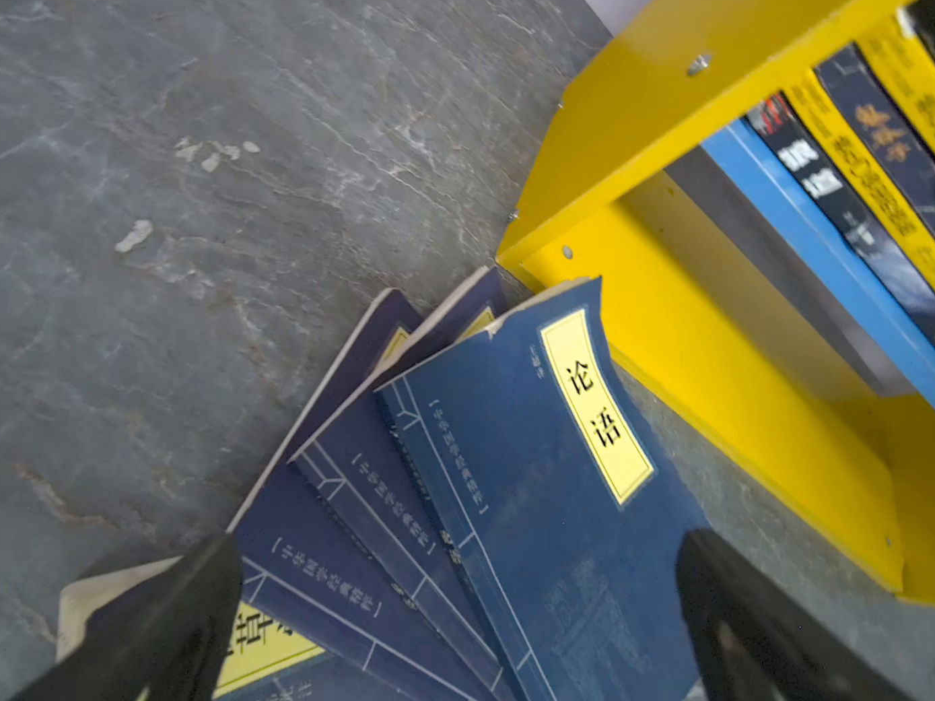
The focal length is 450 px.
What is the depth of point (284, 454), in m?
0.171
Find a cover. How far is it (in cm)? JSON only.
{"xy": [350, 463], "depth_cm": 17.6}
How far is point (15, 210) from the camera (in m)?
0.171
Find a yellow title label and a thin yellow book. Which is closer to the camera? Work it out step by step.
Yellow title label: pixel (624, 463), depth: about 23.6 cm
Thin yellow book: pixel (915, 84), depth: about 16.0 cm
Comparison: 16.0 < 23.6
Closer to the camera: thin yellow book
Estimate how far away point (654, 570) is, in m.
0.223
